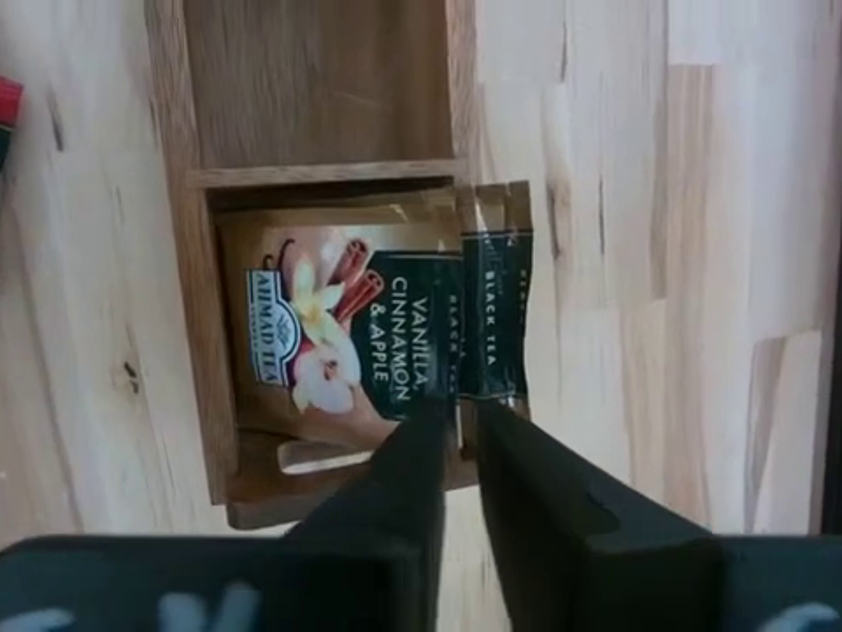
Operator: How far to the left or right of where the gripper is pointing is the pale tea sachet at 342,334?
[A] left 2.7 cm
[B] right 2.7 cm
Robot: A
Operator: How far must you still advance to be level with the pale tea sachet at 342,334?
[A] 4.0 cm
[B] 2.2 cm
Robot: A
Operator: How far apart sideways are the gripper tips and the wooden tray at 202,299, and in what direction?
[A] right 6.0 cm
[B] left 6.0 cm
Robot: B
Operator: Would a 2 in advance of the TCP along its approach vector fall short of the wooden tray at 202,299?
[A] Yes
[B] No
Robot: B
